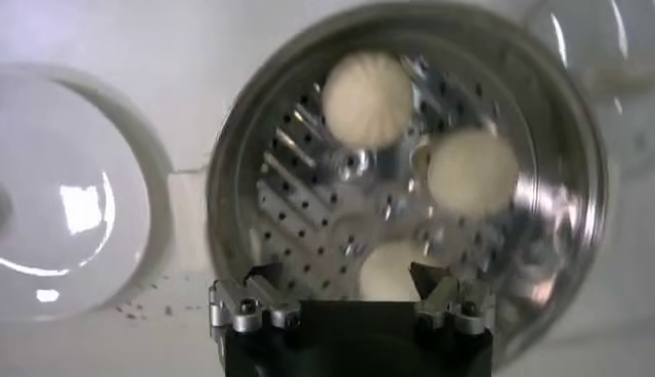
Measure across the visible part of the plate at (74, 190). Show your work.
Physical size ≈ 29.8 cm
Edge pixels: (75, 93), (75, 313)
Size in pixels = 313 − 93 = 220 px
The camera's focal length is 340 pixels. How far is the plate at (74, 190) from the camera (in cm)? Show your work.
Distance = focal length × physical size ÷ size in pixels = 340 × 29.8 ÷ 220 = 46.1 cm
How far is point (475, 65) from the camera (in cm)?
29.1
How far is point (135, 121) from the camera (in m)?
0.429
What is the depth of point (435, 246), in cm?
32.7
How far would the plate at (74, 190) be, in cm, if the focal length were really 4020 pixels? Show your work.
Distance = focal length × physical size ÷ size in pixels = 4020 × 29.8 ÷ 220 = 544.5 cm
